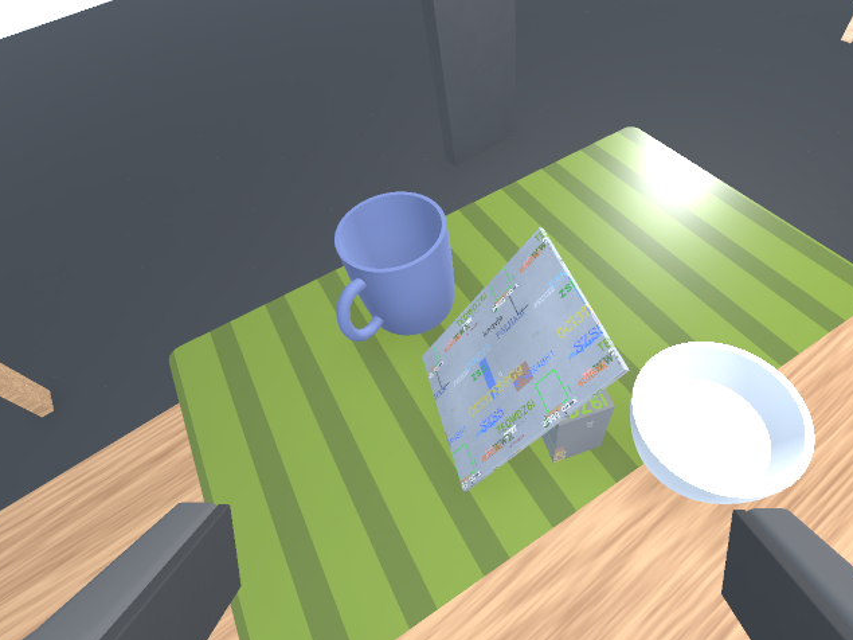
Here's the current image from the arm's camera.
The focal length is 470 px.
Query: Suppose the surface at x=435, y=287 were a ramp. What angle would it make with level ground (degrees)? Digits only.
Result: 88
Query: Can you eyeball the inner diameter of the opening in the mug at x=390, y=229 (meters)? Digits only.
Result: 0.082
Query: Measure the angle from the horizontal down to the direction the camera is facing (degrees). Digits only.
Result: 53
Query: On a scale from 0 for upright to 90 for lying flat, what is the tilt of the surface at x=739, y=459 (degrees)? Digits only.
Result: 90
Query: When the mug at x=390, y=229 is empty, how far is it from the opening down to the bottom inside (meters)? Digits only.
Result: 0.085
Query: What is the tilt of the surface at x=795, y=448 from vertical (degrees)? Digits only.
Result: 6
